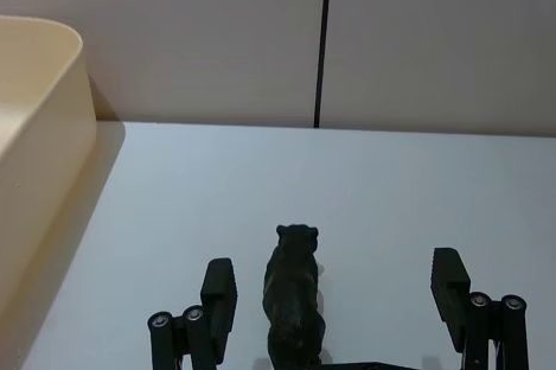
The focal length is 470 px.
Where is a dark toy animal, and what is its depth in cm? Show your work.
Position in the image: (291, 299)
Edges: (262, 300), (317, 296)
Size in the image = √((317 - 262)² + (300 - 296)²) = 55 px
Real size ≈ 2.5 cm
Distance = focal length × real size / size in the image = 470 × 2.5 / 55 = 21.4 cm
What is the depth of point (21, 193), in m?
0.240
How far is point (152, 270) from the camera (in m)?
0.281
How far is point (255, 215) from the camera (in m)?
0.321
